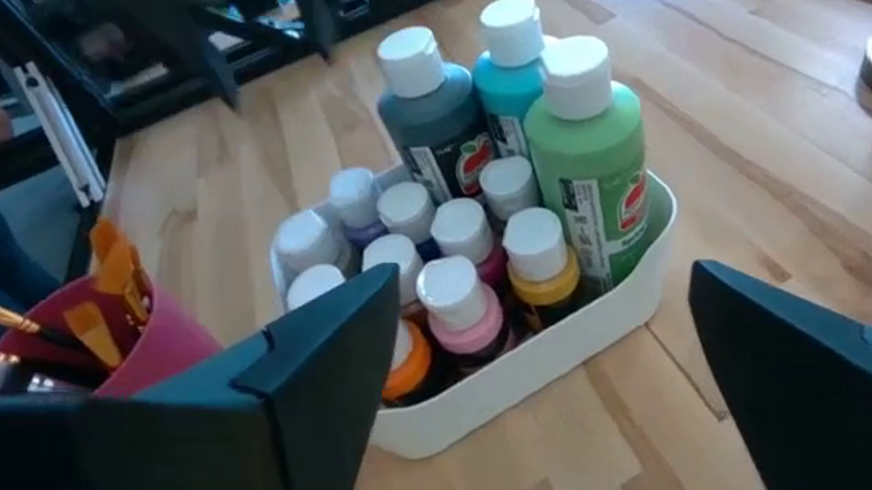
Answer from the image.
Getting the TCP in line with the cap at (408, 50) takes 2.2 in to the left and 1.4 in up.
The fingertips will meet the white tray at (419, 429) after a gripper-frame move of 2.1 in to the left, 5.4 in down and 4.0 in forward.
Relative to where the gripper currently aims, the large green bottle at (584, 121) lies 0.8 in to the right and 0.4 in up.
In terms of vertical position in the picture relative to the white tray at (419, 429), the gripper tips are further up.
